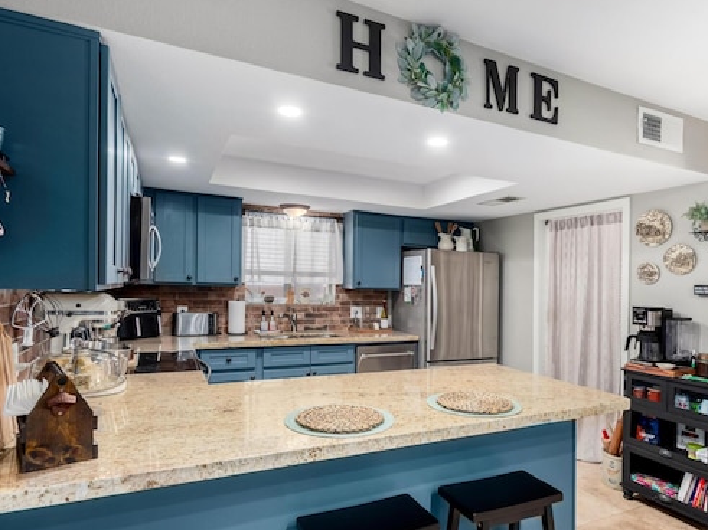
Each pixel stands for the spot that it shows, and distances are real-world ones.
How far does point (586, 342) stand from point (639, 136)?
2.00 meters

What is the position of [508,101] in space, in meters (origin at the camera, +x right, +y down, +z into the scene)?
(0.74, -0.78, 2.11)

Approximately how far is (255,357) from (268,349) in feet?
0.42

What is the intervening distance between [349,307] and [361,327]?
258mm

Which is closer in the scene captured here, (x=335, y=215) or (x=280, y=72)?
(x=280, y=72)

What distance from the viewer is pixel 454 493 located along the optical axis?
166cm

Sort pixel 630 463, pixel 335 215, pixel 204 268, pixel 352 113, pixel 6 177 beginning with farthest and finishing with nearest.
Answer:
pixel 335 215
pixel 204 268
pixel 630 463
pixel 352 113
pixel 6 177

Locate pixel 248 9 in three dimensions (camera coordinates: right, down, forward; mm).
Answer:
(-362, -895, 1635)

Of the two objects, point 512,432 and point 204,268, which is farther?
point 204,268

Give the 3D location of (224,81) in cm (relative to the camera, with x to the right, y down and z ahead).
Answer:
(-49, -71, 180)

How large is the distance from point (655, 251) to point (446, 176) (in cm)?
181

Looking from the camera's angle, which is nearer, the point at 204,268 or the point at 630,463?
the point at 630,463

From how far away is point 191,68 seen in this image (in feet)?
5.60

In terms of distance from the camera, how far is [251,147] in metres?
3.47

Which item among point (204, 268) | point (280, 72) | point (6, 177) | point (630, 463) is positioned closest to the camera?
point (6, 177)

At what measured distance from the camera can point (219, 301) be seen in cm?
443

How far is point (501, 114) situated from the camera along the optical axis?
210cm

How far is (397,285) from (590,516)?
2.68 metres

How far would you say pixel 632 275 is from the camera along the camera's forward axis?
3399 mm

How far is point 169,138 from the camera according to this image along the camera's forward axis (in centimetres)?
254

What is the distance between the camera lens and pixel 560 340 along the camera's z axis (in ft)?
13.4

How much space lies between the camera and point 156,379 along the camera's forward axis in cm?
239

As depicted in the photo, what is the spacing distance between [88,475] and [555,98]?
7.90 feet
